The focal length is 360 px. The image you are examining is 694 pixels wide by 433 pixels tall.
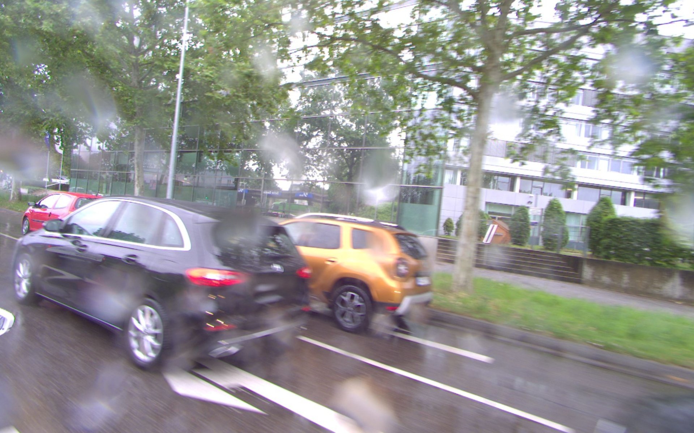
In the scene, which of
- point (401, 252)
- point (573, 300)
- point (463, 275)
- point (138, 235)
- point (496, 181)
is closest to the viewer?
point (138, 235)

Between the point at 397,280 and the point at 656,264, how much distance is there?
47.0 ft

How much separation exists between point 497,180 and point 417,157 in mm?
35659

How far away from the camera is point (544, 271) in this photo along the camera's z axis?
616 inches

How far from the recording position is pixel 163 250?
337 cm

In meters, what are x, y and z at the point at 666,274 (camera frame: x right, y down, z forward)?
(11.96, 1.76, 13.41)

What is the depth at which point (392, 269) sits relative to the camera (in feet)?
16.6

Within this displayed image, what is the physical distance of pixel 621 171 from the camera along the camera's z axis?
44.1 m

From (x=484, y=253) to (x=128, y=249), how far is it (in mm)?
16659

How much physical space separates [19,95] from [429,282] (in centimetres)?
2699

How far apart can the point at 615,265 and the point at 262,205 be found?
19.7 m

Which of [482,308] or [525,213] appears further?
[525,213]

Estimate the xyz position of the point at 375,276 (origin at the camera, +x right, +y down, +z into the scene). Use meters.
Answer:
(0.37, 0.69, 5.08)

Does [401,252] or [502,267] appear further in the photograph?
[502,267]

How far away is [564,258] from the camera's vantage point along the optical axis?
15987mm

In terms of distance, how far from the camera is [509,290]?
979 cm

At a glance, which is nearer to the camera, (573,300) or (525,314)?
(525,314)

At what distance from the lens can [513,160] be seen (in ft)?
35.7

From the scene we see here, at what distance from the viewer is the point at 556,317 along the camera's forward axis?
6598 millimetres

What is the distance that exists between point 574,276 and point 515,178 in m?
32.0

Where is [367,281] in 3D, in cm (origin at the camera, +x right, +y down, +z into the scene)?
(27, 76, 511)

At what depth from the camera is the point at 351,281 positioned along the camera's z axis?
18.3 ft

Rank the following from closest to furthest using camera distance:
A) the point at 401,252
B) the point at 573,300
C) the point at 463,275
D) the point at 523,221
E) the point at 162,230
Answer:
the point at 162,230 < the point at 401,252 < the point at 463,275 < the point at 573,300 < the point at 523,221
